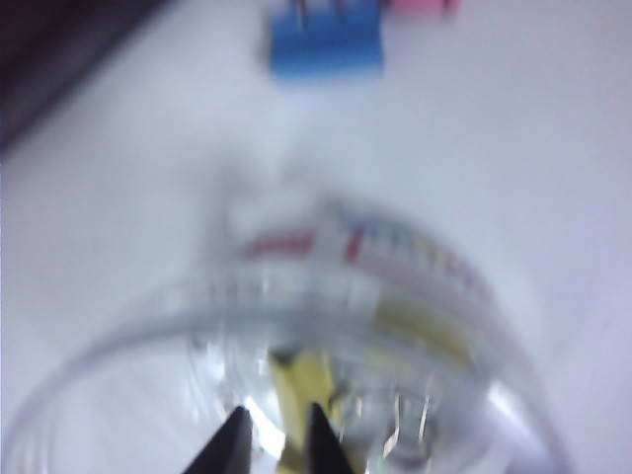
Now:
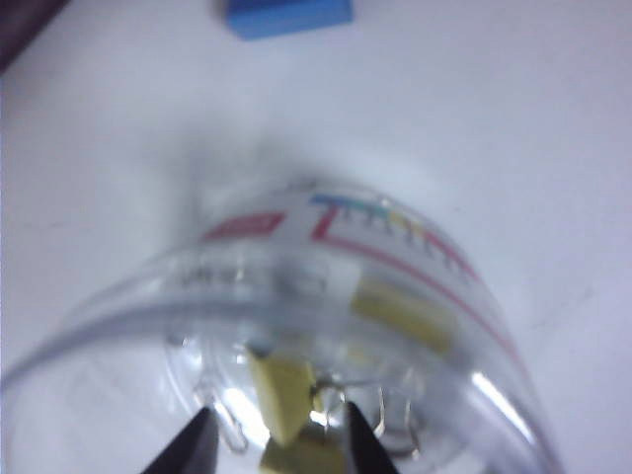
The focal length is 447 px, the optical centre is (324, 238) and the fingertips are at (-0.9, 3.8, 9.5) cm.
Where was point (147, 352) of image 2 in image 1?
[174, 360]
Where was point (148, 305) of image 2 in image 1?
[181, 315]
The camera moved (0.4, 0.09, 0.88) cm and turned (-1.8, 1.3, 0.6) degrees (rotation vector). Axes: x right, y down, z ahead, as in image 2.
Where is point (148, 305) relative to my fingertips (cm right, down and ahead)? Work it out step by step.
Match in image 1: (181, 315)
Lens distortion: small
With the camera's turn undone = (181, 315) rotated by (1.8, -1.3, -0.6) degrees = (171, 303)
Parallax in x = 171 − 148 = 23 px
Pixels from centre = 171 − 324 = -153 px
Depth = (focal length × move right − pixels from centre × move ahead) / parallax = (447 × 0.4 − (-153) × 0.88) / 23 = (178.8 − (-134.64)) / 23 = 313.44 / 23 = 13.6 cm
Right of the camera = (x − centre x) × depth / focal length = (148 − 324) × 13.6 / 447 = -5.4 cm
Down from the camera = (y − centre y) × depth / focal length = (305 − 238) × 13.6 / 447 = 2.0 cm
Offset = (right, down, depth) − fingertips = (-5.4, 2.0, 13.6) − (-0.9, 3.8, 9.5) = (-4.5, -1.8, 4.1) cm
Between the fingers? no
